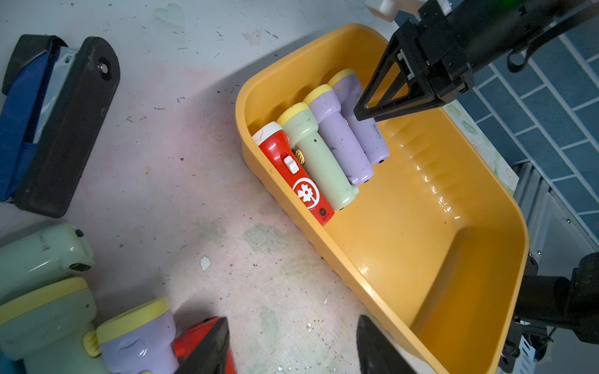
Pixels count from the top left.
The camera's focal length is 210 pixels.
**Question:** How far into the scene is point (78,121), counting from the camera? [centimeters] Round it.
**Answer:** 18 cm

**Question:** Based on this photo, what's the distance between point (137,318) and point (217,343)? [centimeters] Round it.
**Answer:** 11 cm

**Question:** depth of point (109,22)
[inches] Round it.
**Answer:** 9 in

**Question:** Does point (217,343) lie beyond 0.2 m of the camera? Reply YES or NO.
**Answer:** NO

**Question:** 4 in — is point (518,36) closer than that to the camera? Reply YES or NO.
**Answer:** NO

